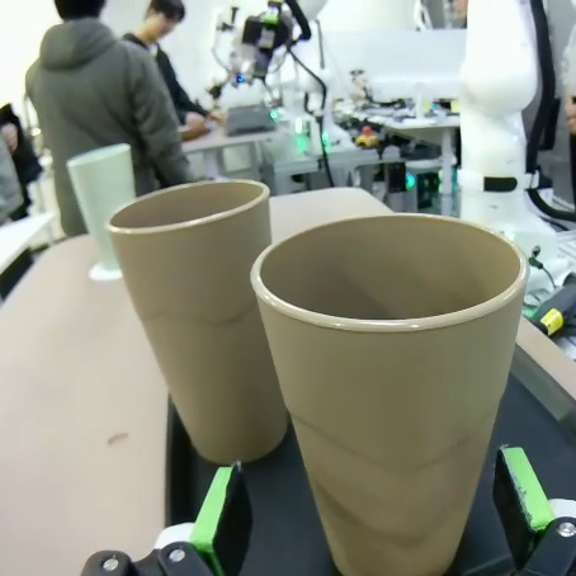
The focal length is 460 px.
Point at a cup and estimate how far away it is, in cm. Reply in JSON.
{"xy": [419, 354], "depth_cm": 11.2}
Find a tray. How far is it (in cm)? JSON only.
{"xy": [287, 574], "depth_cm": 20.3}
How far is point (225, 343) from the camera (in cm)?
22.3
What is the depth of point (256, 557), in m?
0.212
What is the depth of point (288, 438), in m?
0.286
